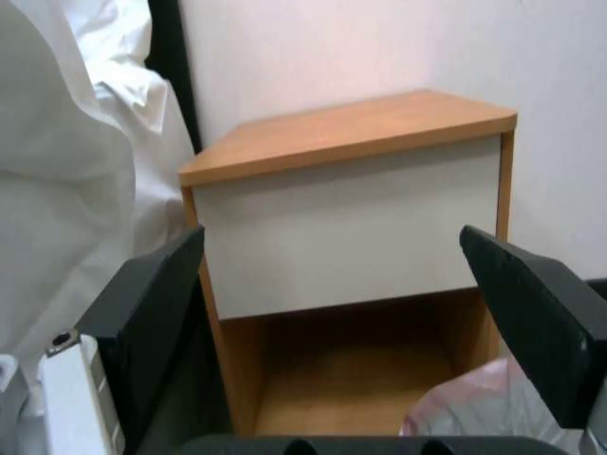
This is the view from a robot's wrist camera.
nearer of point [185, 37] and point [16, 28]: point [16, 28]
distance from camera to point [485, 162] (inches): 13.5
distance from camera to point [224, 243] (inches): 15.6
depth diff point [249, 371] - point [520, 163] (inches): -4.1
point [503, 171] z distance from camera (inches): 13.7
